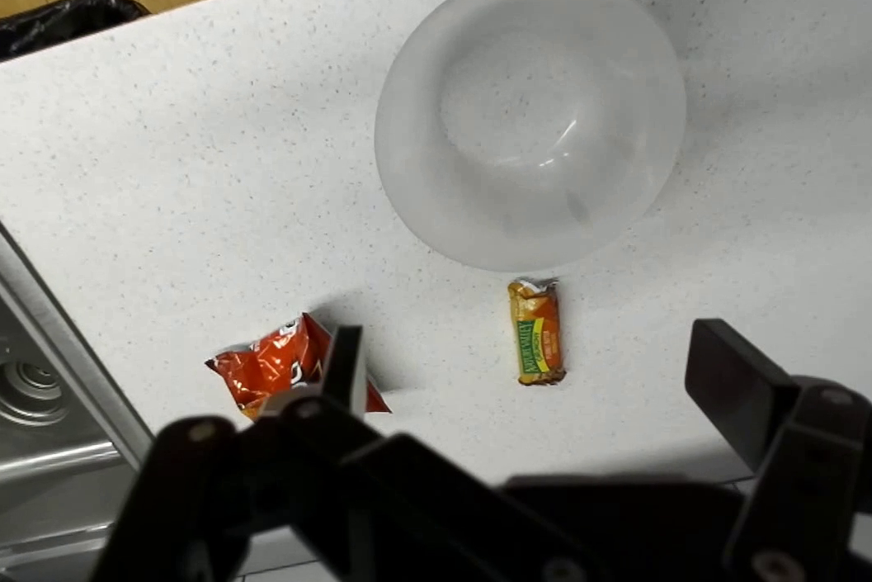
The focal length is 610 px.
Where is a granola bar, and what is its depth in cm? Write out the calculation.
Pixel: (538, 335)
Edges: (515, 334), (560, 328)
Size in pixels = sqrt((560 - 515)^2 + (334 - 328)^2) = 45 px
Real size: about 4.1 cm
Depth = focal length * real size / size in pixels = 610 * 4.1 / 45 = 55.6 cm
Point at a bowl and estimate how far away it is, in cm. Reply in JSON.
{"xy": [531, 227], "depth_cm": 45.6}
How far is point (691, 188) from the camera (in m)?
0.494
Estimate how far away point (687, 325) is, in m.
0.569
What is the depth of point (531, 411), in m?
0.624
